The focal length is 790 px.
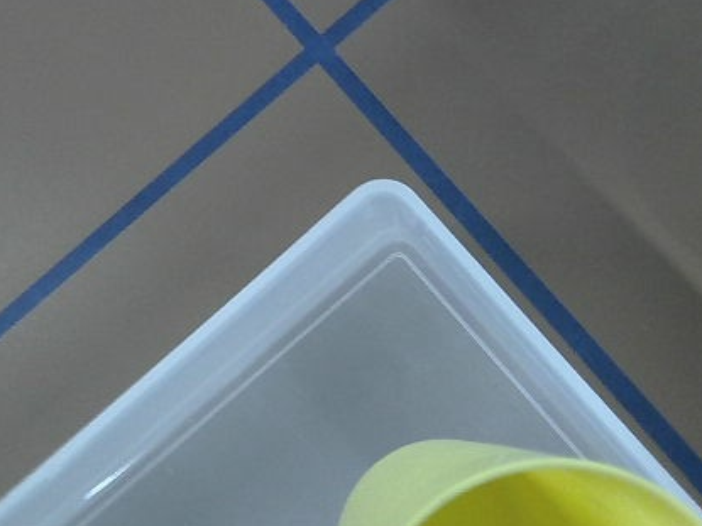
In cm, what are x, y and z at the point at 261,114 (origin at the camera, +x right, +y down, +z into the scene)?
(-4.4, -7.3, 37.9)

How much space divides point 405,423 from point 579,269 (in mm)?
104

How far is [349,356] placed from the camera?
36.6cm

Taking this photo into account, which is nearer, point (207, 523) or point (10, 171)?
point (207, 523)

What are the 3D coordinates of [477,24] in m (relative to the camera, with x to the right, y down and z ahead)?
(0.060, -0.113, 0.371)

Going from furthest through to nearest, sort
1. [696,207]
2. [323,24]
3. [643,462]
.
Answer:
[323,24], [696,207], [643,462]

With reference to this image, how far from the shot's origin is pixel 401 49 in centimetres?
37.4

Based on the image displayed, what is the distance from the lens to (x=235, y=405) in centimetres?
37.0

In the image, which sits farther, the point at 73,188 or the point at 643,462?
the point at 73,188

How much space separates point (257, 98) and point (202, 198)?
0.184 ft

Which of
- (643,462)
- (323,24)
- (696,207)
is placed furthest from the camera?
(323,24)

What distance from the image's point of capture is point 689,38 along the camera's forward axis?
35.9 cm

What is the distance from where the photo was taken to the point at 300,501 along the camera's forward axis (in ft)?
1.194

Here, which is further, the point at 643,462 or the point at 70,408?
the point at 70,408

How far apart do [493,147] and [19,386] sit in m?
0.258

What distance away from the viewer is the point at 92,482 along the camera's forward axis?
36.6cm

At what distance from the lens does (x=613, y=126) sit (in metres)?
0.361

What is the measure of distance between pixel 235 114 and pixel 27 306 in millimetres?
142

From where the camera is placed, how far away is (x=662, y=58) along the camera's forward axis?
360 mm

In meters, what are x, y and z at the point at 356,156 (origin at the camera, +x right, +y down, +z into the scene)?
(0.002, -0.051, 0.373)

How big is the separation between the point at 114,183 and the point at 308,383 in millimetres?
138

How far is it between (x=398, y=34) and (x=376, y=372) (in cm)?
16.0

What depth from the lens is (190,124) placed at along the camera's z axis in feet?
1.258
